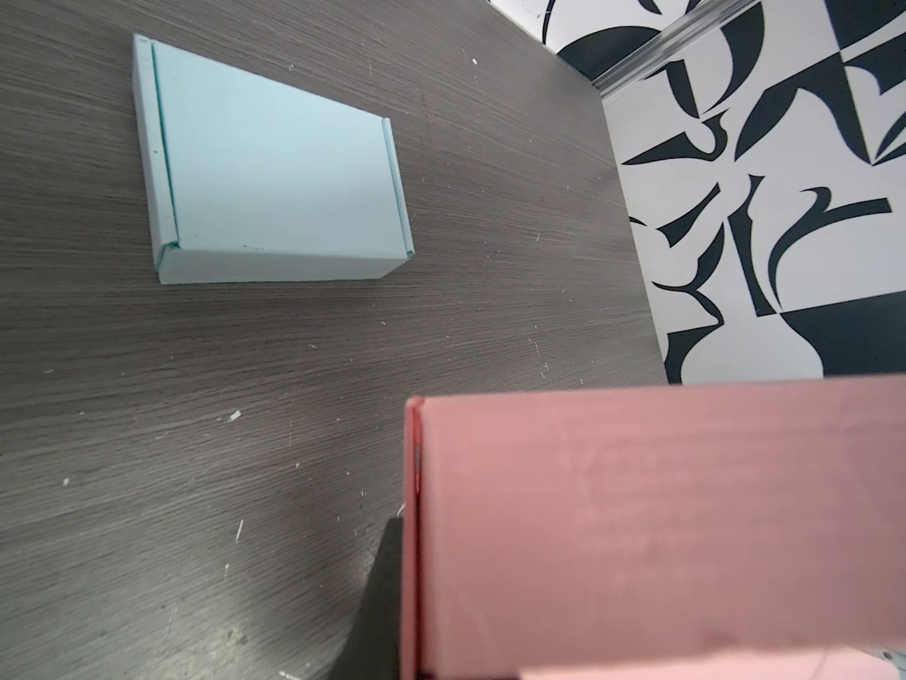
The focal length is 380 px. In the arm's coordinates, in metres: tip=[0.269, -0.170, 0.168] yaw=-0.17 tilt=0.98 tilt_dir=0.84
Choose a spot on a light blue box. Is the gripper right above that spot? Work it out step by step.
Light blue box: pixel (270, 166)
Going straight down, the gripper lands at: (414, 544)
Gap right in the picture ≈ -0.016 m
Gap up in the picture ≈ 0.166 m
Picture right, in the arm's axes = (cos(yaw), sin(yaw)) = (cos(-0.17), sin(-0.17)) = (0.986, -0.169)
Picture up, in the arm's axes = (-sin(yaw), cos(yaw)) = (0.169, 0.986)
Move = gap right × picture right + gap up × picture up = -0.016 × (0.986, -0.169) + 0.166 × (0.169, 0.986) = (0.012, 0.166) m
Goal = tip + move = (0.269, -0.170) + (0.012, 0.166) = (0.281, -0.004) m
Distance to move = √(0.012² + 0.166²) = 0.166 m
Lined up (within 0.02 m)? 0.166 ≥ 0.02, so no
